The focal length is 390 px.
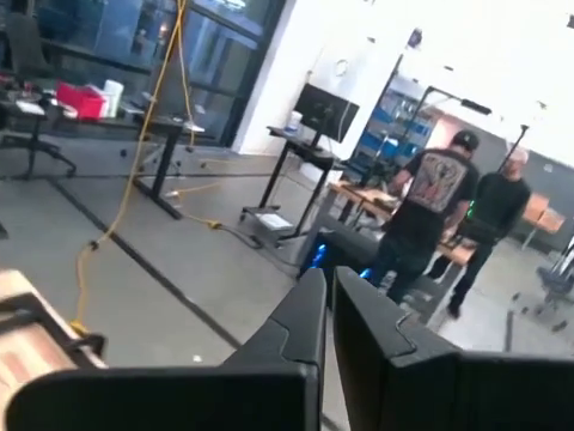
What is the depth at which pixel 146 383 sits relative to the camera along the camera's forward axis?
0.035 m

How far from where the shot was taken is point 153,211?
3.341 meters

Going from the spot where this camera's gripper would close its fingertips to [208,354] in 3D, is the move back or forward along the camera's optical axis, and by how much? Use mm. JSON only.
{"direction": "forward", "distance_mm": 2005}

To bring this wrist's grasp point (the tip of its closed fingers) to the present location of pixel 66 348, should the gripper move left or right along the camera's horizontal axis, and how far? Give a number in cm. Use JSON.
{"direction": "left", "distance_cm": 45.1}

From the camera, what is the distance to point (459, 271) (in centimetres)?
300.9

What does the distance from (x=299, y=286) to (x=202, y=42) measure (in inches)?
201.93

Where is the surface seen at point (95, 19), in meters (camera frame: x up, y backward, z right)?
(1.825, -3.601, -1.793)

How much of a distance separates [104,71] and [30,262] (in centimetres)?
242.3

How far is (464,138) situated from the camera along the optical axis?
2674 millimetres

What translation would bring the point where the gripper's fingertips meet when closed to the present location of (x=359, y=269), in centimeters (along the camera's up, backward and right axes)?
(-40.0, -288.3, 54.5)

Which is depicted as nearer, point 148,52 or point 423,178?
point 423,178

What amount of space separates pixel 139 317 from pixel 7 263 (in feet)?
2.515

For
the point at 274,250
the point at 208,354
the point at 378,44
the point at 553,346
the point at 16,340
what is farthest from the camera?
the point at 378,44

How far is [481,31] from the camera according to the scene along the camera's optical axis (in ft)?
15.054

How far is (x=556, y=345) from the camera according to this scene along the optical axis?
4041 mm

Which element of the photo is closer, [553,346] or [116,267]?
[116,267]

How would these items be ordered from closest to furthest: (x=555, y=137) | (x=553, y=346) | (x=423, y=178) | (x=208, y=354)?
(x=208, y=354) → (x=423, y=178) → (x=553, y=346) → (x=555, y=137)

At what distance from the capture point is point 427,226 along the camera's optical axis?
8.729 ft

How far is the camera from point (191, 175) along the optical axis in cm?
446.2

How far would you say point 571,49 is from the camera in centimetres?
420.4

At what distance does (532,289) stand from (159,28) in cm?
521.8

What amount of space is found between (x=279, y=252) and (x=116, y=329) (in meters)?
1.826

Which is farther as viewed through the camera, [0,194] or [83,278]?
[0,194]

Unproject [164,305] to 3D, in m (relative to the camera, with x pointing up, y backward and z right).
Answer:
(-0.541, -2.329, -0.734)

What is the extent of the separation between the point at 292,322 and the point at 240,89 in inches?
221.40

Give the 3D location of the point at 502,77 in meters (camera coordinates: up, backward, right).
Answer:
(1.637, -4.559, 2.557)

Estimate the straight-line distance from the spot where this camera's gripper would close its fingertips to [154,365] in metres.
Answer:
2.042
